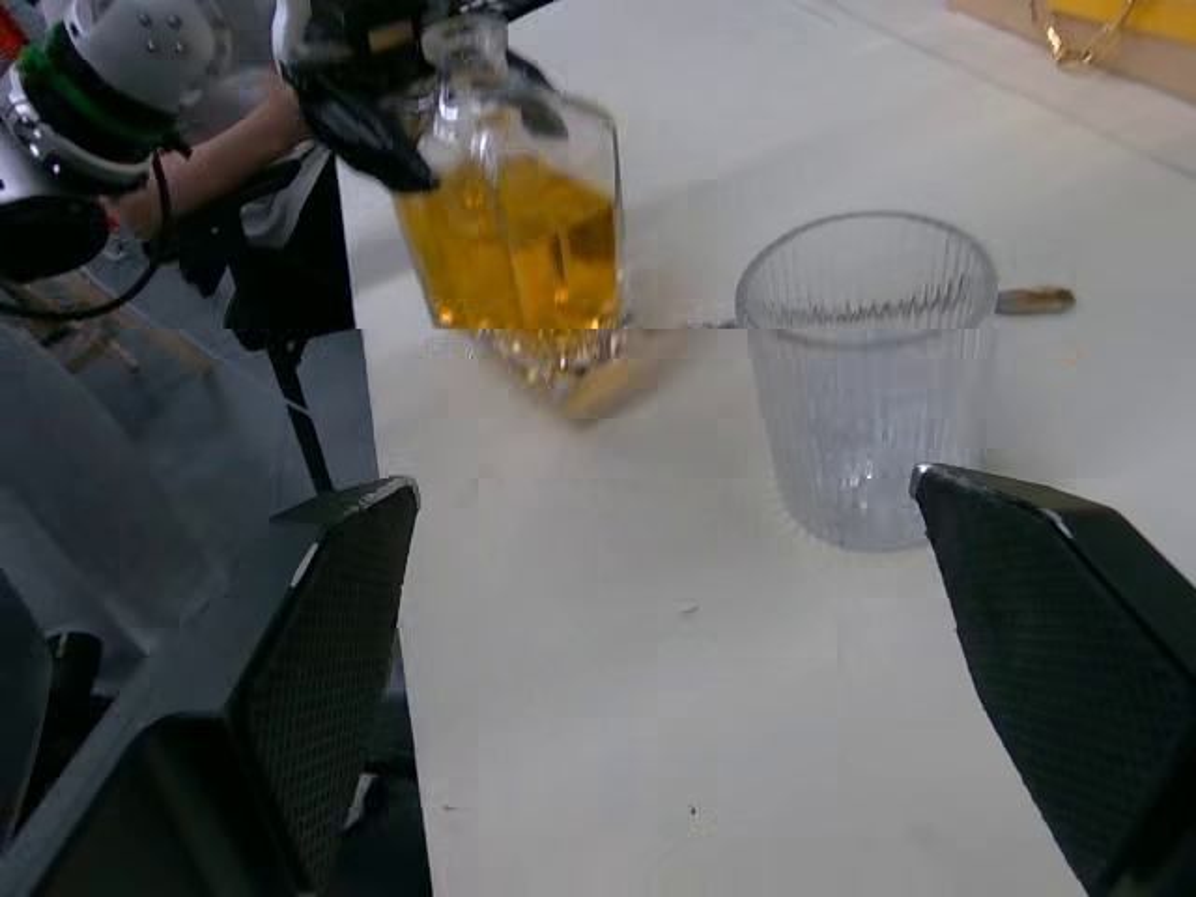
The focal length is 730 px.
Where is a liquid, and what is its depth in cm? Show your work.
Pixel: (516, 253)
Endpoints: (417, 259), (615, 254)
Span in pixels = √((615 − 417)² + (259 − 254)²) = 198 px
Physical span ≈ 7.8 cm
Depth = focal length × physical span ÷ span in pixels = 730 × 7.8 ÷ 198 = 28.8 cm
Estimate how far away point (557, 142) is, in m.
0.263
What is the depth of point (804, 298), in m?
0.233
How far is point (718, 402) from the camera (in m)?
0.310
